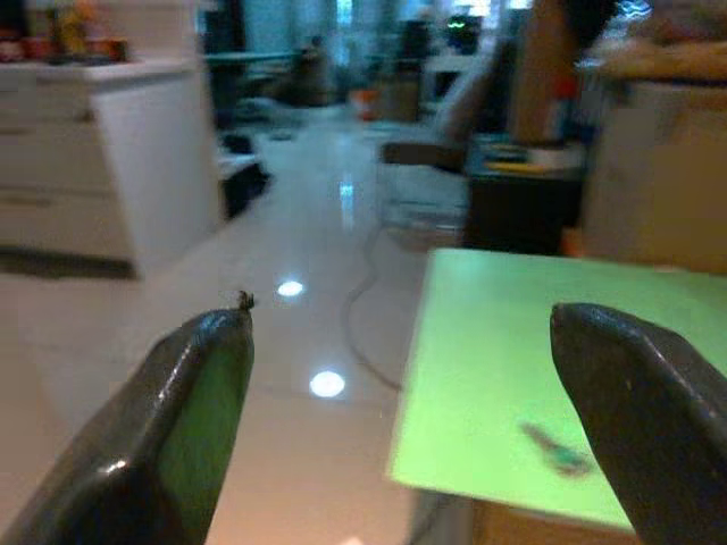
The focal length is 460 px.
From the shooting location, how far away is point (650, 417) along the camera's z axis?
70 millimetres

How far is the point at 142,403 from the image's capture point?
0.212ft

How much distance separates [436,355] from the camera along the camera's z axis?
49.9cm

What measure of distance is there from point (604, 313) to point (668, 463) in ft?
0.088

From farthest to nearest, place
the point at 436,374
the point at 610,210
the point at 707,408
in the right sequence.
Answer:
the point at 610,210
the point at 436,374
the point at 707,408

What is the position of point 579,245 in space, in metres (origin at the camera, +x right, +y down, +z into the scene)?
(0.451, -0.052, 0.976)

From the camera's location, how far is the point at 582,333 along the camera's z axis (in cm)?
8.7

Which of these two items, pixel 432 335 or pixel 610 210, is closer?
pixel 432 335

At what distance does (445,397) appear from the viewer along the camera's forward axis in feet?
1.437

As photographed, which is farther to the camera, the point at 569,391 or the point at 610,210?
the point at 610,210

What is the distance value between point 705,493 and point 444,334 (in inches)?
18.66

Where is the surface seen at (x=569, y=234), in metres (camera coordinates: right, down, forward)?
(0.460, -0.082, 1.047)

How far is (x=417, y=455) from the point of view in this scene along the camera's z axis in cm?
37.7

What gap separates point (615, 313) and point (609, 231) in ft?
2.791

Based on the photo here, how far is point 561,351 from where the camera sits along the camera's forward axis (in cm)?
9.6

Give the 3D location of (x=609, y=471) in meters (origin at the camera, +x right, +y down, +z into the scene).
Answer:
(0.043, 0.036, 0.082)

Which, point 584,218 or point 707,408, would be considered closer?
point 707,408

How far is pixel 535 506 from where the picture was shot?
0.331 meters

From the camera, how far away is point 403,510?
92.2 centimetres

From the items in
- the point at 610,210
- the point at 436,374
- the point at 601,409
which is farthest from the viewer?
the point at 610,210
